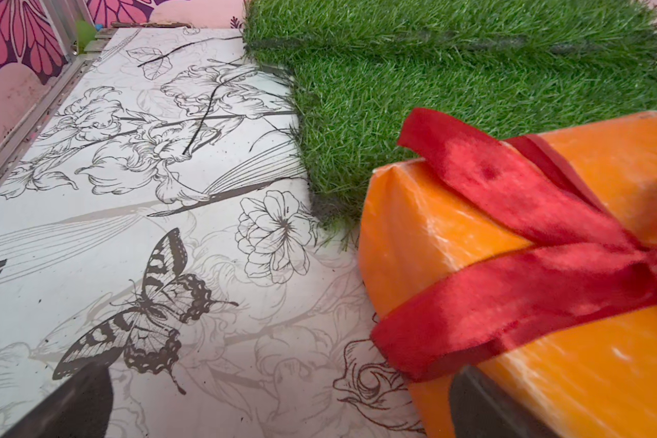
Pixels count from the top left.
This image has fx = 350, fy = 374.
How far am I from the orange box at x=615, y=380, measured at the fingertips in m? No need to be exact. -> Approx. 0.09 m
